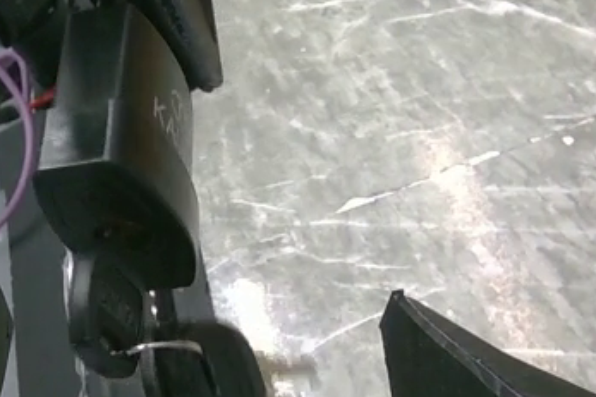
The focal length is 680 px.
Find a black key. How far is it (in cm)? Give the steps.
Position in the image: (103, 298)
Opposite edges: (105, 256), (105, 375)
Span in pixels = 375 − 256 = 119 px
Real span ≈ 2.4 cm
Depth = focal length × real span / span in pixels = 680 × 2.4 / 119 = 13.7 cm
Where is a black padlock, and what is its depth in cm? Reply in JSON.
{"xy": [114, 183], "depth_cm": 13.2}
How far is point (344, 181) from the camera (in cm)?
47.4
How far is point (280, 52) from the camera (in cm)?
54.6
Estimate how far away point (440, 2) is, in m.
0.51
